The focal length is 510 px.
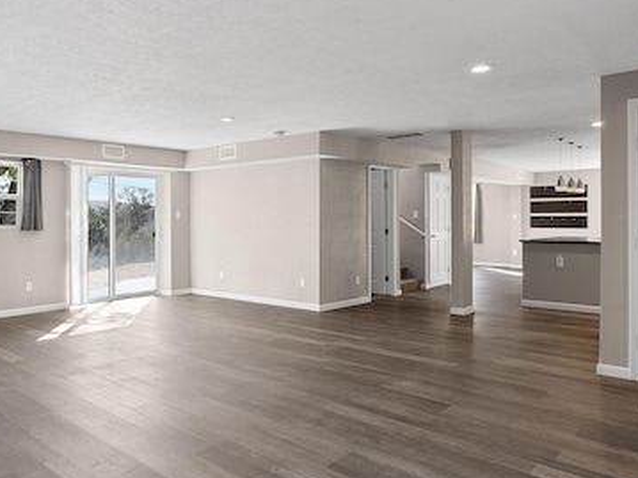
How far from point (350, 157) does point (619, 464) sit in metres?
5.43

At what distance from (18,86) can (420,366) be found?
444cm

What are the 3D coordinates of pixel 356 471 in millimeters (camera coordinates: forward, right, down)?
(2763, 173, 1210)

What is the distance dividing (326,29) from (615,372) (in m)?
3.73

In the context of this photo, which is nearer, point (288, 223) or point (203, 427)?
point (203, 427)

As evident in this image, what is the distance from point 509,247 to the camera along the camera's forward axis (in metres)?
14.8

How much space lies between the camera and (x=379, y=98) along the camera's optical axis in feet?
17.6

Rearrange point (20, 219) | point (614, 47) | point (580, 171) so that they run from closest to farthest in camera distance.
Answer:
point (614, 47) < point (20, 219) < point (580, 171)

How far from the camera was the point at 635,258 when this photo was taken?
15.4 ft

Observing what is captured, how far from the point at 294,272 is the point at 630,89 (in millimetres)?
4631

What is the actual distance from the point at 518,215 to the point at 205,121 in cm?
1085

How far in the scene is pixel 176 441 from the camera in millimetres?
2969

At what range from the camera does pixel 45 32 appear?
3.06 m

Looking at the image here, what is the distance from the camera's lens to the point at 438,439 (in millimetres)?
3234

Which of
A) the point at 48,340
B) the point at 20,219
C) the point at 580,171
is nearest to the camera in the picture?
the point at 48,340

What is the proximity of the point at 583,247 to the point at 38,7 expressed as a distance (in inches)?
305

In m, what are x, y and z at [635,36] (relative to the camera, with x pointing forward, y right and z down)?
(3.81, 2.08, -1.37)

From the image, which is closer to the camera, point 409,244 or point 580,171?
point 409,244

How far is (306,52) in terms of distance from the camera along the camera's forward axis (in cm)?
375

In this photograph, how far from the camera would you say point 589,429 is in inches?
140

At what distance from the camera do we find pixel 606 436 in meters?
3.46

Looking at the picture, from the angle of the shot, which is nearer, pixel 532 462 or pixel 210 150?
pixel 532 462

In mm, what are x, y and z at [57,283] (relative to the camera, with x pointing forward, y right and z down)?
(7208, -3964, 676)
